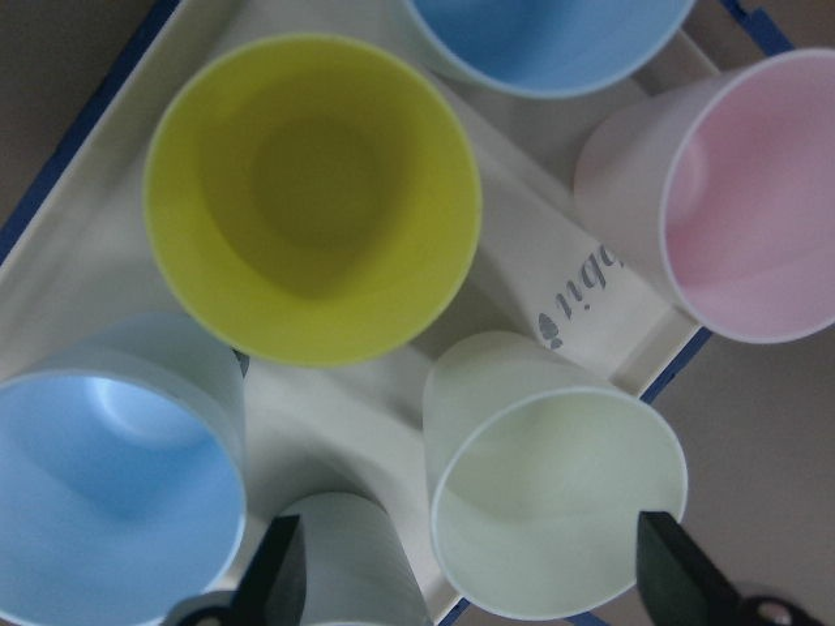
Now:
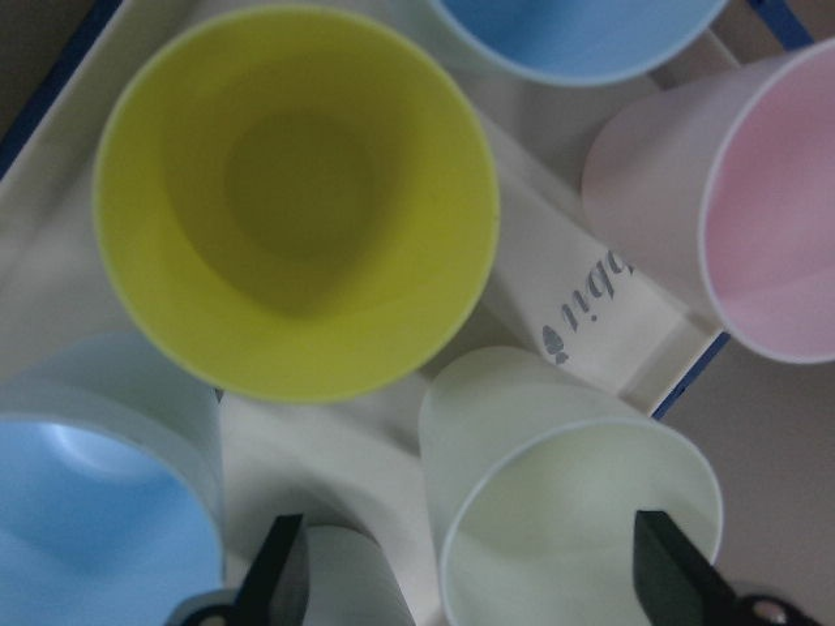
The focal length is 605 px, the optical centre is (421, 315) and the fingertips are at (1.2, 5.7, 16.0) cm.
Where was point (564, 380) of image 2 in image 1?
[551, 358]
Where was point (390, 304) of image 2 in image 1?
[392, 287]
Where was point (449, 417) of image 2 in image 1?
[445, 391]
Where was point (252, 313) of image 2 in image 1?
[272, 293]
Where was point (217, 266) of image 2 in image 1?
[243, 254]
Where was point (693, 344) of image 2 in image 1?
[680, 332]
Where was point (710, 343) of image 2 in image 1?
[695, 331]
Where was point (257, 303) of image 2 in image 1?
[277, 285]
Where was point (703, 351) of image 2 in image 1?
[689, 338]
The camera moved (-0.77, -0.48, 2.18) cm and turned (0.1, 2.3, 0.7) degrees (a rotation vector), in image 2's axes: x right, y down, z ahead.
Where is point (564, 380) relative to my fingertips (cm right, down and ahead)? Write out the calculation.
Match in image 1: (551, 358)
Lens distortion: small
Corrected for the turn = (551, 358) rotated by (-0.1, -2.3, -0.7) degrees = (526, 357)
Parallax in x = 526 - 564 = -38 px
Pixels from centre = 526 - 421 = 105 px
Depth = (focal length × move right - pixels from centre × move ahead) / parallax = (605 × (-0.77) - 105 × 2.18) / (-38) = (-465.85 - 228.9) / (-38) = -694.75 / (-38) = 18.3 cm
Right of the camera = (x - centre x) × depth / focal length = (564 - 421) × 18.3 / 605 = 4.3 cm
Down from the camera = (y - centre y) × depth / focal length = (380 - 315) × 18.3 / 605 = 2.0 cm
From the fingertips = (right, down, depth) - fingertips = (4.3, 2.0, 18.3) - (1.2, 5.7, 16.0) = (3.1, -3.7, 2.3) cm
If I closed now, would that point be between the fingertips? no
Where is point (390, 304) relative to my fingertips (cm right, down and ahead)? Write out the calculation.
Match in image 1: (392, 287)
Lens distortion: small
Corrected for the turn = (392, 287) rotated by (-0.1, -2.3, -0.7) degrees = (367, 288)
Parallax in x = 367 - 390 = -23 px
Pixels from centre = 367 - 421 = -54 px
Depth = (focal length × move right - pixels from centre × move ahead) / parallax = (605 × (-0.77) - (-54) × 2.18) / (-23) = (-465.85 - (-117.72)) / (-23) = -348.13 / (-23) = 15.1 cm
Right of the camera = (x - centre x) × depth / focal length = (390 - 421) × 15.1 / 605 = -0.8 cm
Down from the camera = (y - centre y) × depth / focal length = (304 - 315) × 15.1 / 605 = -0.3 cm
From the fingertips = (right, down, depth) - fingertips = (-0.8, -0.3, 15.1) - (1.2, 5.7, 16.0) = (-2.0, -6.0, -0.9) cm
If I closed now, would that point be between the fingertips? no
